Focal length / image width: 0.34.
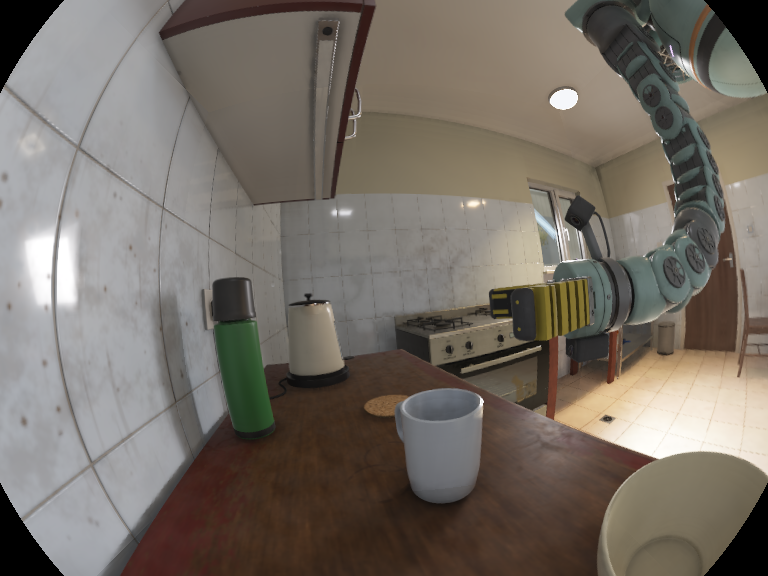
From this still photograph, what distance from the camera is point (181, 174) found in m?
0.34

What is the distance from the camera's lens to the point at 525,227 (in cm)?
213.8

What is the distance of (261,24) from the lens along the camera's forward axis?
20.5 centimetres

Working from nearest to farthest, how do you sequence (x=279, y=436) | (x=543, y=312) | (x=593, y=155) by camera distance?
1. (x=543, y=312)
2. (x=279, y=436)
3. (x=593, y=155)

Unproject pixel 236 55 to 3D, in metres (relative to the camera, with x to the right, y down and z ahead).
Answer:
(-0.239, -0.377, 0.250)

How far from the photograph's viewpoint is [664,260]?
137 millimetres

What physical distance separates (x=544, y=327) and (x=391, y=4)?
1701 mm

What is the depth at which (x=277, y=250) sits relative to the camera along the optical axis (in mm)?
1484

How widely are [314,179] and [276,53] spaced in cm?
49.3

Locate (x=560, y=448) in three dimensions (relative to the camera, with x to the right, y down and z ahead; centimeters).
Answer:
(22.0, 20.0, 22.7)

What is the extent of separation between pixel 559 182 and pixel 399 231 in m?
2.14

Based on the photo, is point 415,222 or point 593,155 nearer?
point 415,222

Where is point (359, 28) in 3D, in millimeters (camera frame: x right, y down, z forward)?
(-38, -398, 254)

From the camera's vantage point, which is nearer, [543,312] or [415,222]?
[543,312]

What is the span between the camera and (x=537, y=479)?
0.19 m

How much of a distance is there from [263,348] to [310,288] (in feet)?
2.57

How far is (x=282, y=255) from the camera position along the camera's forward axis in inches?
64.36

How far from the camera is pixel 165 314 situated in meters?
0.30

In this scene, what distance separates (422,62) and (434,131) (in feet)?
2.38

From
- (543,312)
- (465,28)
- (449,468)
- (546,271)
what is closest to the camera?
(543,312)

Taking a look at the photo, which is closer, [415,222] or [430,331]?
[430,331]

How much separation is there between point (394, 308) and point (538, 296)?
1.66 meters

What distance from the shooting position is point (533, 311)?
0.14m
